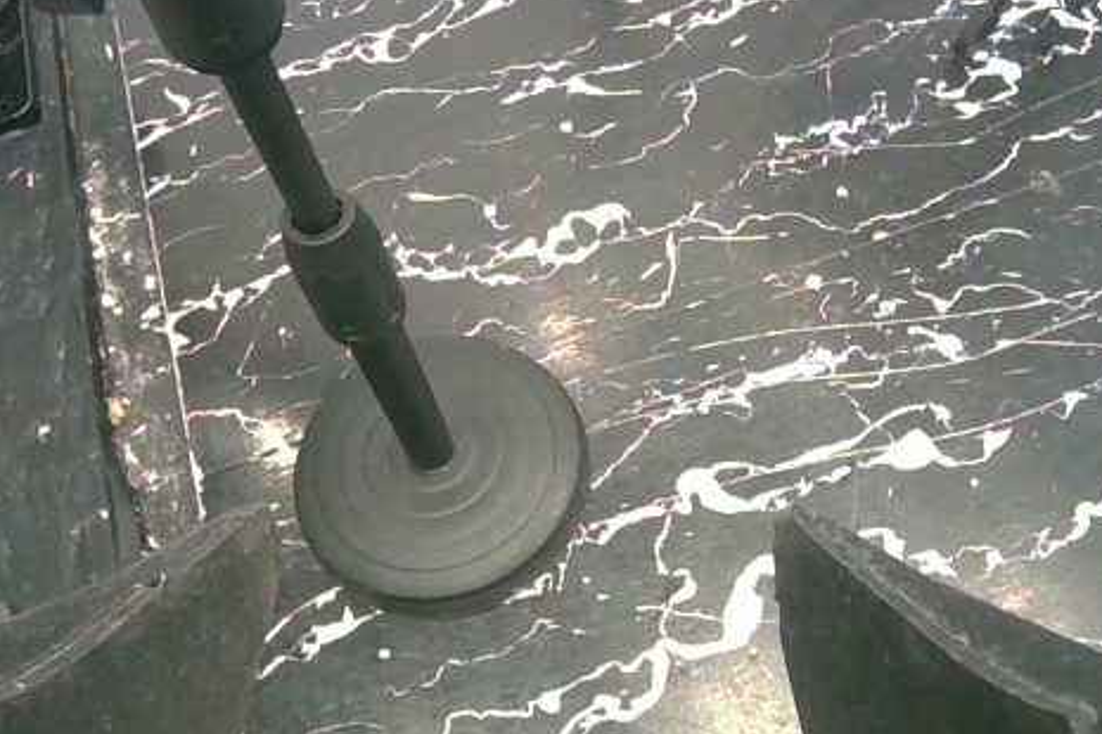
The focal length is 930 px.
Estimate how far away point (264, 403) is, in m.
0.376
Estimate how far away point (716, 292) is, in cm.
37.5
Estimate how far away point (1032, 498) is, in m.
0.320
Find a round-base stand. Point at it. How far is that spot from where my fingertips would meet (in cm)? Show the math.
Where the fingertips would meet: at (520, 531), depth ~ 14.9 cm
Round-base stand: at (437, 545), depth ~ 32.4 cm
Forward = object depth - fingertip depth = 32.4 - 14.9 = 17.5 cm
Right of the fingertips ~ -3.1 cm
Down from the fingertips ~ 2.8 cm
Total distance = sqrt(forward**2 + right**2 + down**2) = sqrt(17.5**2 + (-3.1)**2 + 2.8**2) = 18.0 cm
